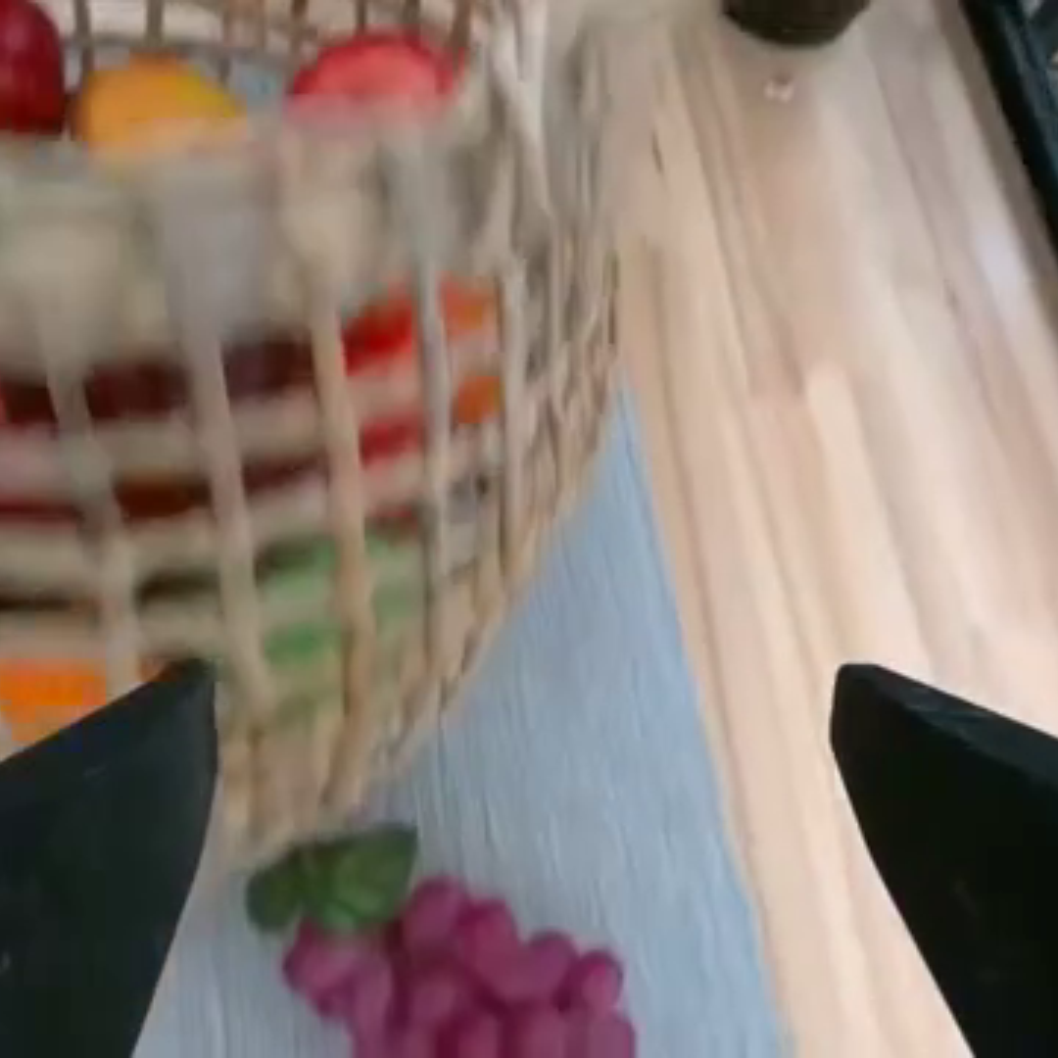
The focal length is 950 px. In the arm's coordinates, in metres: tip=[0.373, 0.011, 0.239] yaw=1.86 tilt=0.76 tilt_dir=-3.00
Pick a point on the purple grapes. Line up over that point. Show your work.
Purple grapes: at (445, 956)
Where the gripper would land: (398, 843)
Gap right in the image ≈ 0.014 m
Gap up in the image ≈ -0.032 m
Image right, in the arm's axes = (cos(yaw), sin(yaw)) = (cos(1.86), sin(1.86)) = (-0.285, 0.958)
Image up, in the arm's axes = (-sin(yaw), cos(yaw)) = (-0.958, -0.285)
Move = gap right × image right + gap up × image up = 0.014 × (-0.285, 0.958) + (-0.032) × (-0.958, -0.285) = (0.027, 0.023) m
New position = tip + move = (0.373, 0.011) + (0.027, 0.023) = (0.400, 0.034) m
Distance to move = √(0.027² + 0.023²) = 0.035 m
Lined up before moving (within 0.02 m)? 0.035 ≥ 0.02, so no
